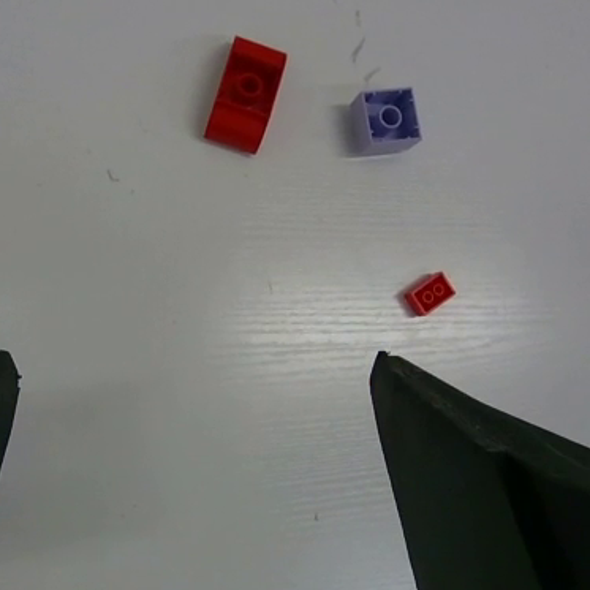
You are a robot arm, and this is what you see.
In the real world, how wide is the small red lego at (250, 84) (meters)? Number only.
0.032
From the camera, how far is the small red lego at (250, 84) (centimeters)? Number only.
34.6
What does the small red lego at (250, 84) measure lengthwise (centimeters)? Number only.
5.7
